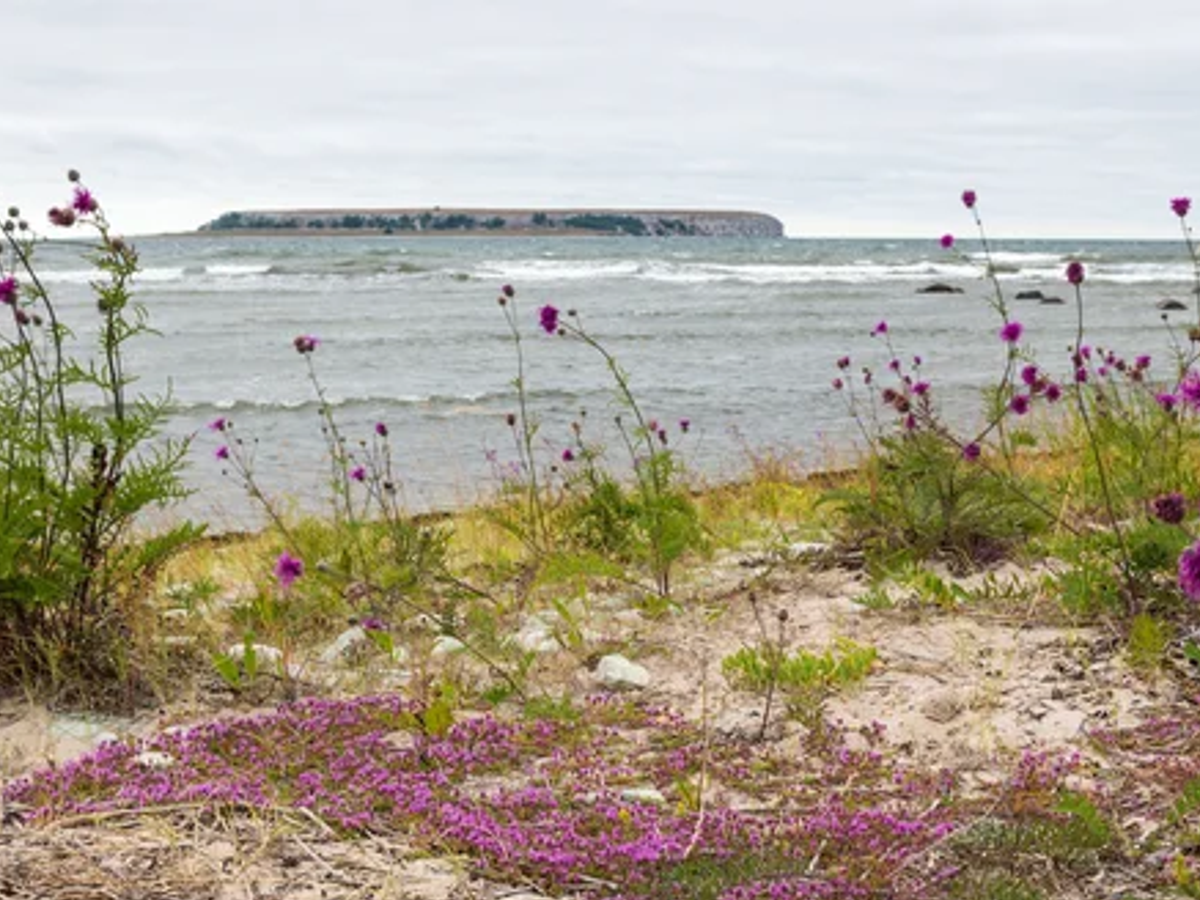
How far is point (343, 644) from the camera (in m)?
5.504
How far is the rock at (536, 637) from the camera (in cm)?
550.4
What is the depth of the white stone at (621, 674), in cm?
501.2
